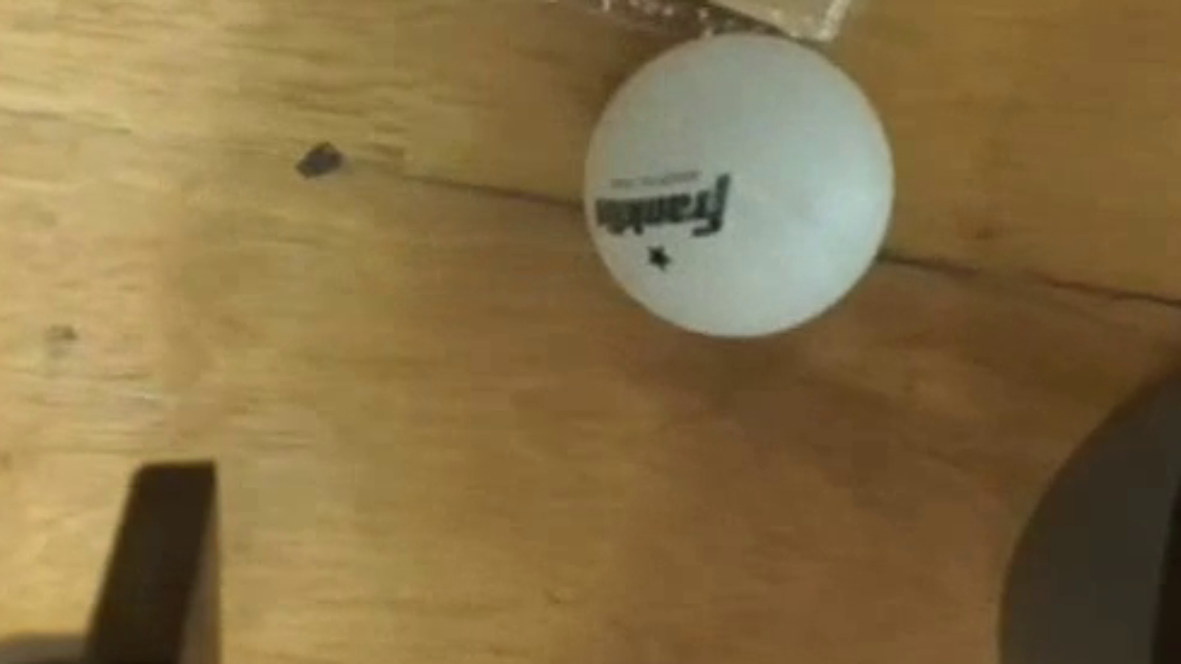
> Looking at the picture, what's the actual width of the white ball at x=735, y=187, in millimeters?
Best guess: 38 millimeters.
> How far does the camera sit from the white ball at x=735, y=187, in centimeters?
I'd estimate 21.8 centimeters.
